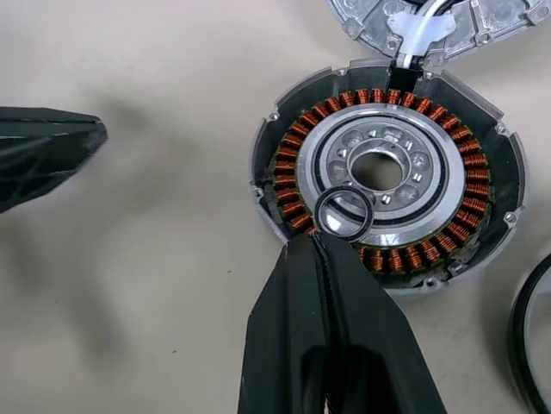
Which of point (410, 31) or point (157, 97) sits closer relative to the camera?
point (410, 31)

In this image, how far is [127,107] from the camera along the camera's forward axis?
17.9 cm

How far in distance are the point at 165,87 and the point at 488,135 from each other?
0.501 ft

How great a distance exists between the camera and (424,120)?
0.126 m

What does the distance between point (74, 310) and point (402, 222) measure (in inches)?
5.34

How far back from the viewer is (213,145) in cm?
16.2

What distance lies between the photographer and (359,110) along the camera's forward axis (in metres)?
0.132

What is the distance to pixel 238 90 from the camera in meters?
0.173

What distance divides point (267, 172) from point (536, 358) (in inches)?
4.24

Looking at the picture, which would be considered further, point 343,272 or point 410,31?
point 410,31

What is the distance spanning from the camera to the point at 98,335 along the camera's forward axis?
5.40 inches

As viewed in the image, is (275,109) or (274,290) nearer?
(274,290)

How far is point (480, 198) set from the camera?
115 millimetres

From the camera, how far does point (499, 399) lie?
0.354 ft

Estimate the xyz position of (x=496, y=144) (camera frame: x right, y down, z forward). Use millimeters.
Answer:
(79, -22, 119)

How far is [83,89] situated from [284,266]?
0.178 m

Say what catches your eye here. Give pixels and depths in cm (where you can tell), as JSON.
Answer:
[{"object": "open motor housing", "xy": [387, 185], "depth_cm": 12.8}, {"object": "small black ring", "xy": [344, 213]}]

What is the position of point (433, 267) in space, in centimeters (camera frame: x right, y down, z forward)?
(5.2, 1.9, 10.9)
